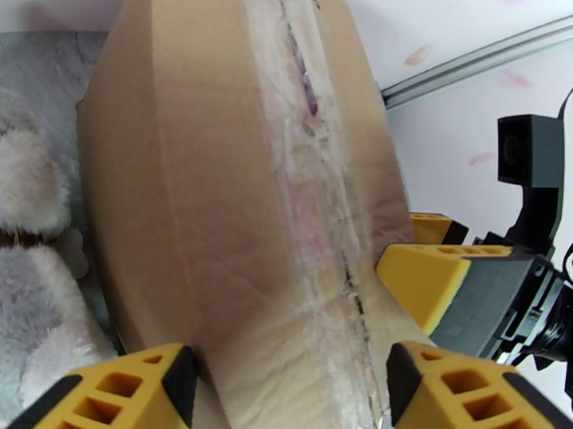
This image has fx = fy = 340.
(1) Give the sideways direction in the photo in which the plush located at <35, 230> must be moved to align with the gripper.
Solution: Right
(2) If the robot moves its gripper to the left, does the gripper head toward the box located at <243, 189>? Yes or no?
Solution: Yes
